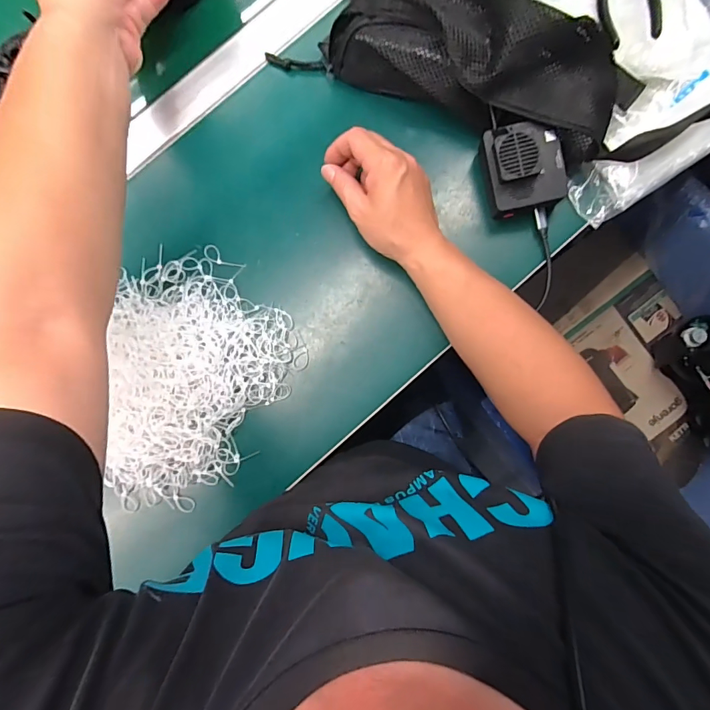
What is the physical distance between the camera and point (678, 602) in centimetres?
18.0

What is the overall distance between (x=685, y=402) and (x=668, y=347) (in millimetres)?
110

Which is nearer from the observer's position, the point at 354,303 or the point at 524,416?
the point at 524,416

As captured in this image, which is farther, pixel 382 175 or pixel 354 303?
pixel 354 303

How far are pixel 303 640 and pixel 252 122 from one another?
1.586 ft

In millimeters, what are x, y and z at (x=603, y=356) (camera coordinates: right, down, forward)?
(469, 4, 743)

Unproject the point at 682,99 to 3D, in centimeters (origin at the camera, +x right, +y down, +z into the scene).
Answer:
(32.6, -25.2, 39.7)

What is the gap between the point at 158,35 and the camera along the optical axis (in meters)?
0.496

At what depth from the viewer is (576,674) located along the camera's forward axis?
16.0 centimetres

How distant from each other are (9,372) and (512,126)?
437 mm

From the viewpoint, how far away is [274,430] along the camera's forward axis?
0.445 meters

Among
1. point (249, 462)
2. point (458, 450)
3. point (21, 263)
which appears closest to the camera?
point (21, 263)

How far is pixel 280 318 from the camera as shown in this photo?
1.473 ft

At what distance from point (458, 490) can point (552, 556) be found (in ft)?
0.327

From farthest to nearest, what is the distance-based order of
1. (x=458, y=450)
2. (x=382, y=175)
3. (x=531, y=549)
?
(x=458, y=450), (x=382, y=175), (x=531, y=549)

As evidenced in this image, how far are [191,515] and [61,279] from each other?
255 millimetres

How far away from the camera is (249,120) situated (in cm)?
48.3

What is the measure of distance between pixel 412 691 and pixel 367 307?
1.105ft

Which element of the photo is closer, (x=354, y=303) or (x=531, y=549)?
(x=531, y=549)

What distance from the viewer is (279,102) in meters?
0.482

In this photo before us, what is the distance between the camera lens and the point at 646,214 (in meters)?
0.657

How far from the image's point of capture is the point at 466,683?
0.169m

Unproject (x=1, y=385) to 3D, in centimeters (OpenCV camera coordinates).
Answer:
(-19.2, 1.9, 25.8)
